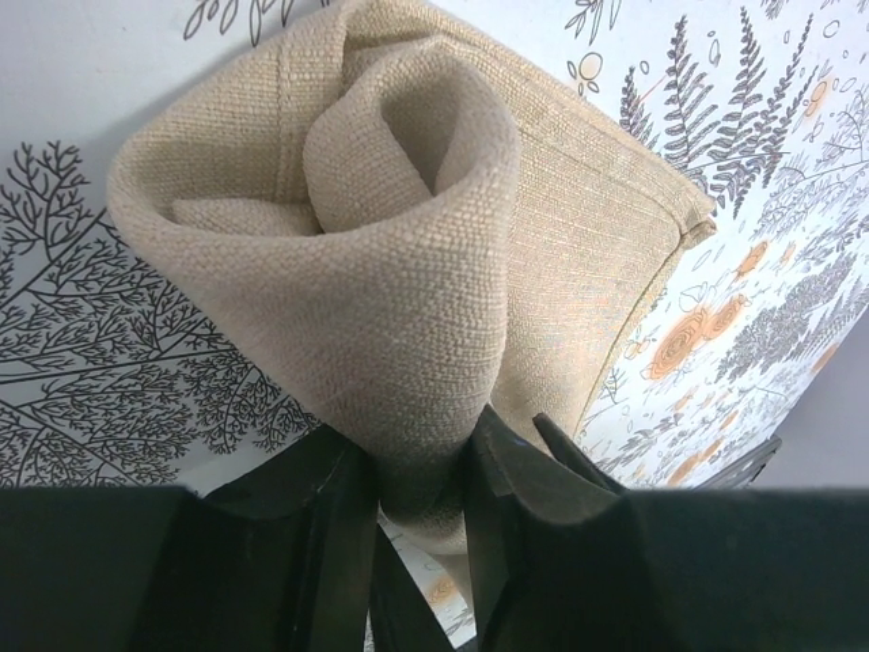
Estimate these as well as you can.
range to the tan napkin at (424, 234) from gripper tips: 7.6 cm.
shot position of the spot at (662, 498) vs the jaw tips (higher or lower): Lower.
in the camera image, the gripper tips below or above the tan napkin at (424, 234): Below.
